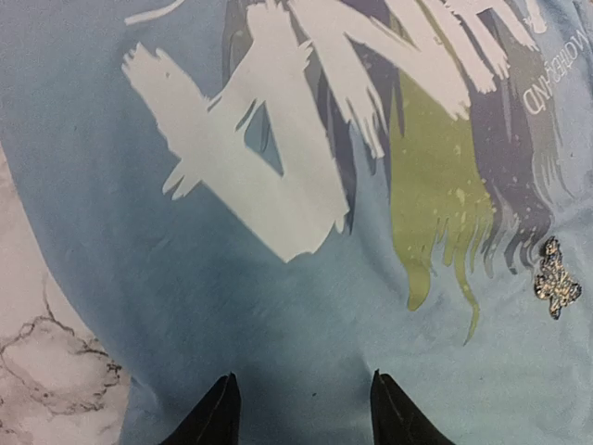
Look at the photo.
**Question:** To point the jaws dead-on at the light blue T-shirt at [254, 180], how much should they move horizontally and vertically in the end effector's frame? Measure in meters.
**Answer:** Shift 0.018 meters left and 0.057 meters up.

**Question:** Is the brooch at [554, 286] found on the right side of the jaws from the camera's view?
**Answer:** Yes.

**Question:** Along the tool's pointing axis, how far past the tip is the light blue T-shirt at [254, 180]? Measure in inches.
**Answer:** Estimated 1.8 inches.

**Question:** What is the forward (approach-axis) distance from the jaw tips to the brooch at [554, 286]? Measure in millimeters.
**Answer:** Roughly 35 millimeters.

